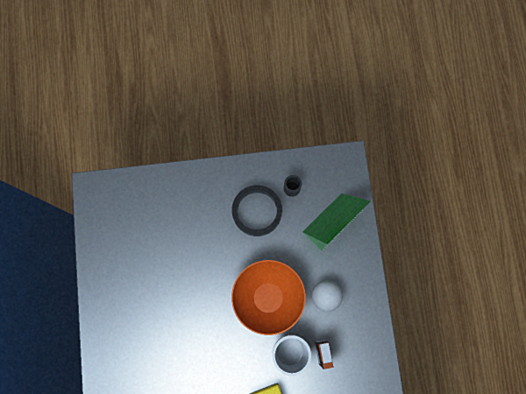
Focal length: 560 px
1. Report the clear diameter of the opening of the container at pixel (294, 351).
2.2 inches
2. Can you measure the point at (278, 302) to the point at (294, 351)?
3.7 inches
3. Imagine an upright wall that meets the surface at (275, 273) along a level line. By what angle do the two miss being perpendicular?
55°
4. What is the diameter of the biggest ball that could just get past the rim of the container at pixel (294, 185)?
1.0 inches
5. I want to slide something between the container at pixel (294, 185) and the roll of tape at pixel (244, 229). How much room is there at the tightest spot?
0.7 inches
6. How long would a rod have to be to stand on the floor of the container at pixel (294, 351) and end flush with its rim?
3.4 inches
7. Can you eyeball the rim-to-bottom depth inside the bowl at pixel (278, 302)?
2.5 inches
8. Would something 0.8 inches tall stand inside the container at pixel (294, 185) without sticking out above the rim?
Yes
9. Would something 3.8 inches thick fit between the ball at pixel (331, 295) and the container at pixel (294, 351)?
No
